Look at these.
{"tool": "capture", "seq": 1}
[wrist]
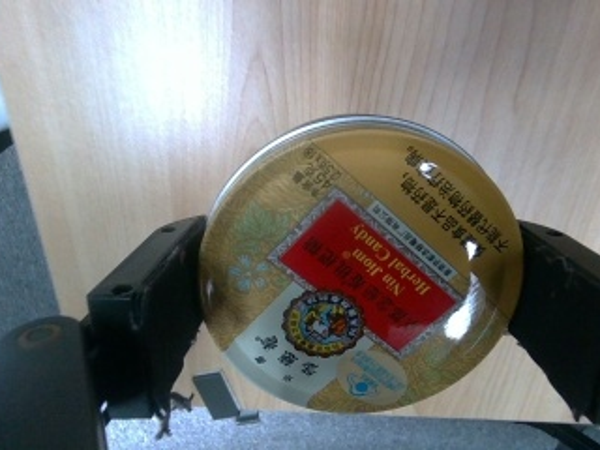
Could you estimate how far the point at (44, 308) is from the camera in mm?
1050 millimeters
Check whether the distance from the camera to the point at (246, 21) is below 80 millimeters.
no
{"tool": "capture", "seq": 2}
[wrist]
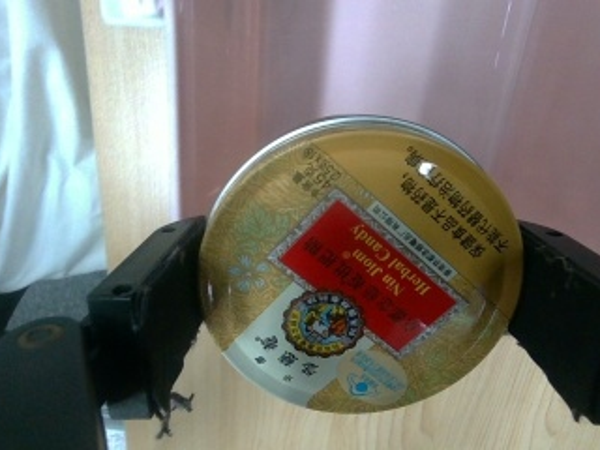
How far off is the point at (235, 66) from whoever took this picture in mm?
227 millimeters
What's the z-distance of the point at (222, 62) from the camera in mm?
227 millimeters
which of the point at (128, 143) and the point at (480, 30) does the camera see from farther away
the point at (128, 143)
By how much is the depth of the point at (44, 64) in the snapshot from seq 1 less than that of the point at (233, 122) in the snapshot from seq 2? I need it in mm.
40 millimeters
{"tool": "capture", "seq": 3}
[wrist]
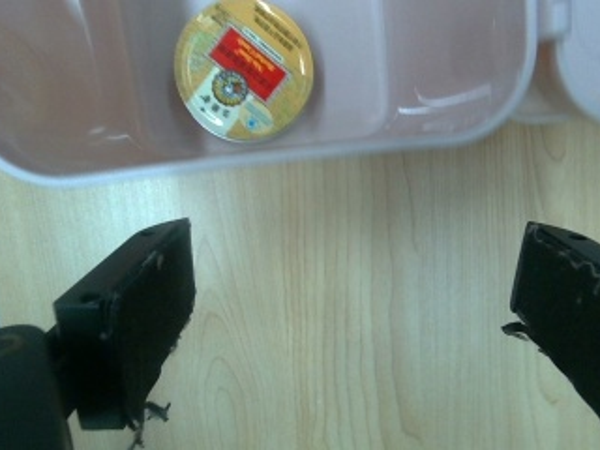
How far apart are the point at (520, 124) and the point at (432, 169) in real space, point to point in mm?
61 millimeters
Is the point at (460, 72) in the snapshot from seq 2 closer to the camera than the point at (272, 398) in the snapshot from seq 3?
yes
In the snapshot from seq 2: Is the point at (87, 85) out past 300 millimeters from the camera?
no
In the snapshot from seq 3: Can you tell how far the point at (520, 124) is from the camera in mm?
243 millimeters
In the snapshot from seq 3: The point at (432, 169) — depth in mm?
245 millimeters
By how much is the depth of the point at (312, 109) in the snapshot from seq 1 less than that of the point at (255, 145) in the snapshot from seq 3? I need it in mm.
32 millimeters
